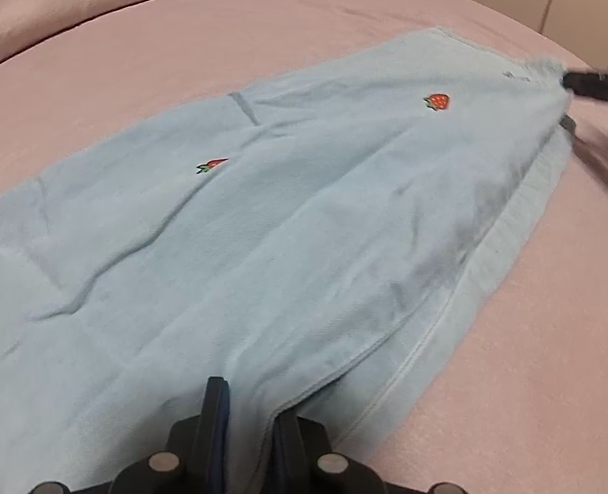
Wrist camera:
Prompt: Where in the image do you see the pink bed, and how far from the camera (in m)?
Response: 190,47, 0.290 meters

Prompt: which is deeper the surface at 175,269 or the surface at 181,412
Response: I'd go with the surface at 175,269.

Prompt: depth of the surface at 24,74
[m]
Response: I'd estimate 0.281 meters.

